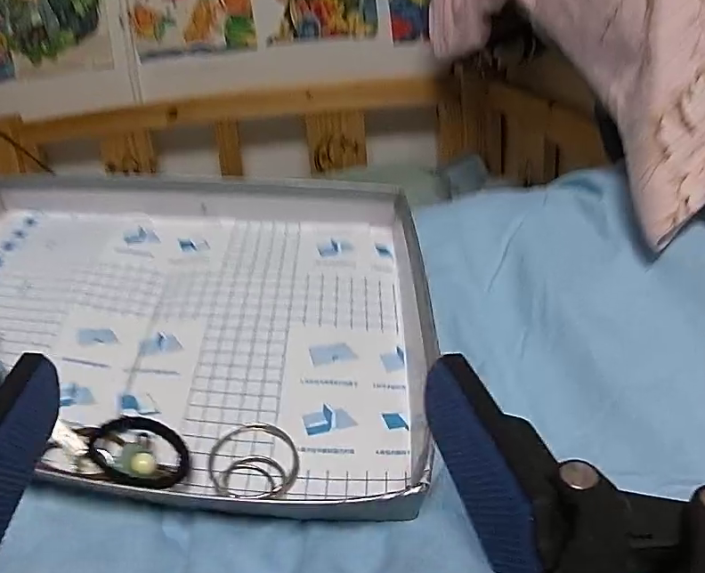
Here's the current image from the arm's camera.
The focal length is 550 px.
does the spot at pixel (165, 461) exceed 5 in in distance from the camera Yes
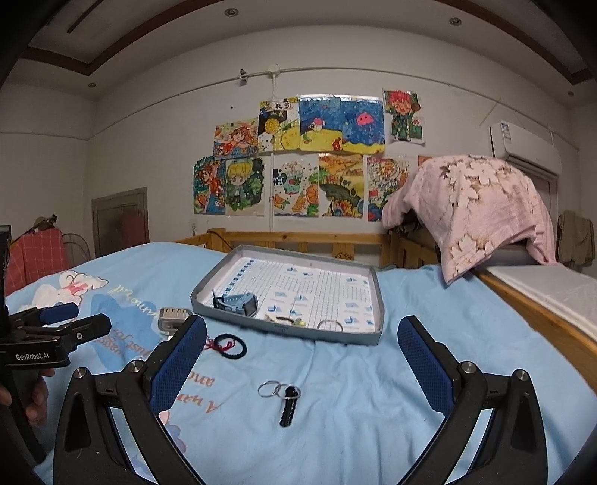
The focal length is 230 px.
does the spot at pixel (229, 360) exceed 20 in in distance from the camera No
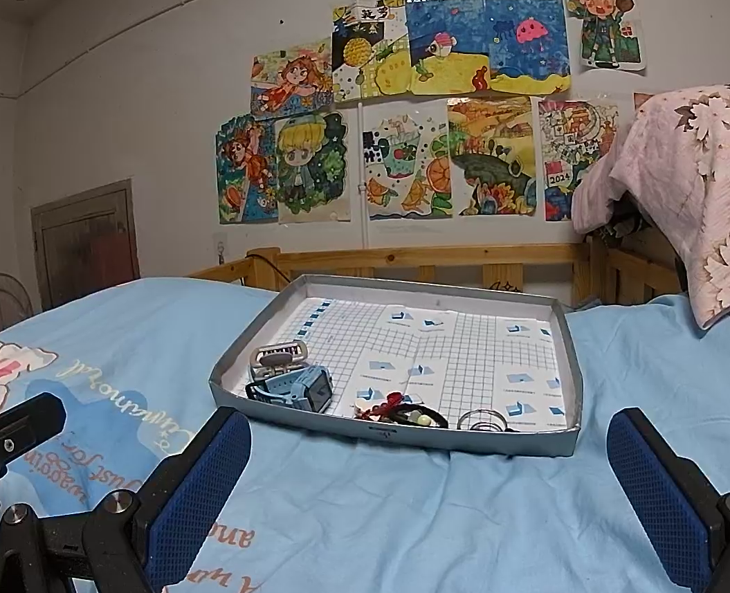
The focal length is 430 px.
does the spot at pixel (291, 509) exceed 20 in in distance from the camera No
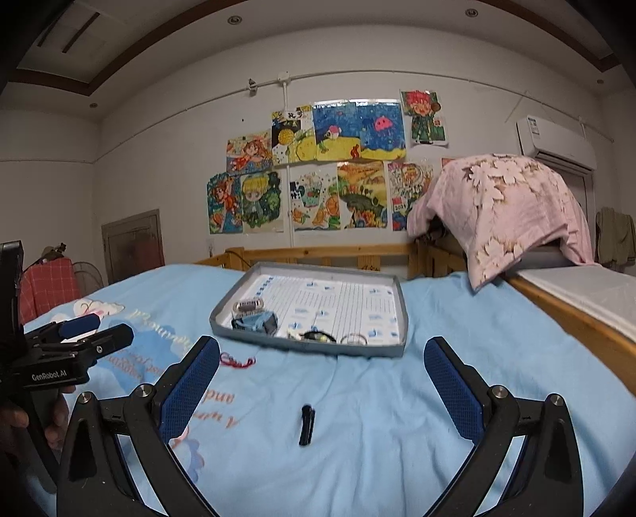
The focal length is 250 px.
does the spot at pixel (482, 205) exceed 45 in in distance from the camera No
